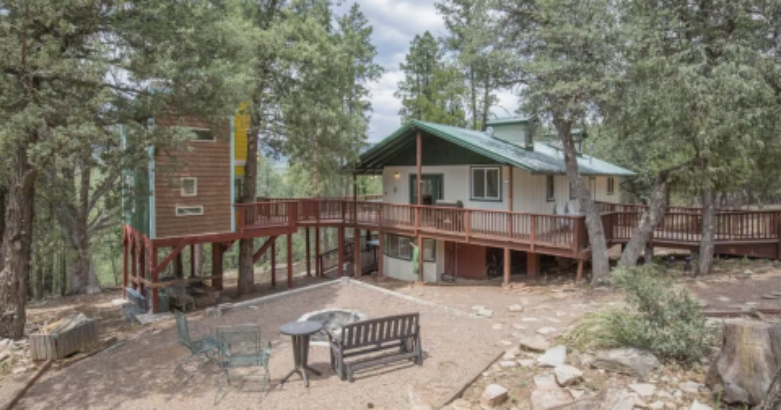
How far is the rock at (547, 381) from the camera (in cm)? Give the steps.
Edge pixels: (533, 382), (556, 382)
True span ≈ 31.8 cm
Span in the image = 556 - 533 = 23 px
Focal length ≈ 480 px
Depth = focal length · true span / span in the image = 480 · 31.8 / 23 = 663.7 cm
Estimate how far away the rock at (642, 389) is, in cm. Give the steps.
Edge pixels: (629, 386), (656, 388)
True span ≈ 33.9 cm
Span in the image = √((656 - 629)² + (388 - 386)²) = 27 px
Depth = focal length · true span / span in the image = 480 · 33.9 / 27 = 602.7 cm
